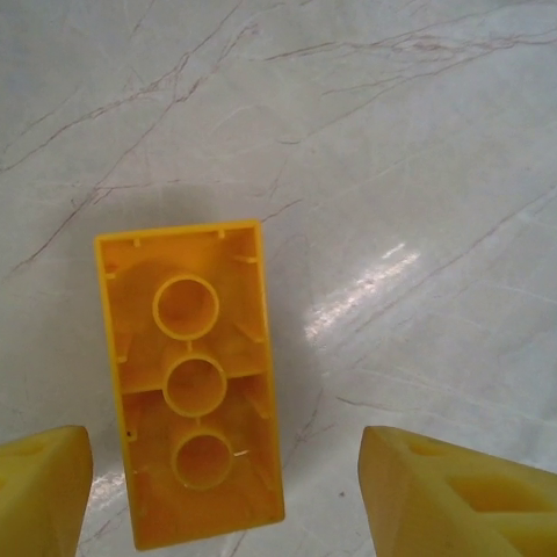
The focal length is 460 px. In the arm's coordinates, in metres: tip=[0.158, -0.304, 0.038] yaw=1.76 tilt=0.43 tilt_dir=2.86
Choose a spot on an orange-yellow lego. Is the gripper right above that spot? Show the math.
Orange-yellow lego: pixel (190, 383)
Going straight down, the gripper lands at: (222, 444)
Error right in the picture ≈ -0.006 m
Error up in the picture ≈ 0.012 m
Picture right, in the arm's axes = (cos(yaw), sin(yaw)) = (cos(1.76), sin(1.76)) = (-0.188, 0.982)
Picture up, in the arm's axes = (-sin(yaw), cos(yaw)) = (-0.982, -0.188)
Move = error right * picture right + error up * picture up = -0.006 * (-0.188, 0.982) + 0.012 * (-0.982, -0.188) = (-0.011, -0.008) m
New position = tip + move = (0.158, -0.304) + (-0.011, -0.008) = (0.147, -0.312) m
Distance to move = sqrt((-0.011)^2 + (-0.008)^2) = 0.014 m
Lined up (within 0.02 m)? 0.014 < 0.02, so yes
